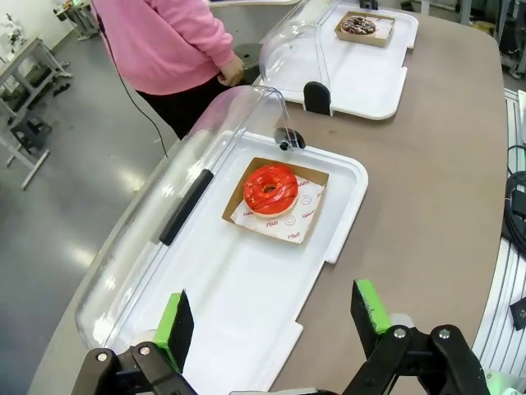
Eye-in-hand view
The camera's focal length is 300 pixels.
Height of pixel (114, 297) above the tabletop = 18.1 centimeters.
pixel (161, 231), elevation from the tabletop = 19.7 centimeters.
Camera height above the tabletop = 44.4 centimeters.
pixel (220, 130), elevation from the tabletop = 18.9 centimeters.
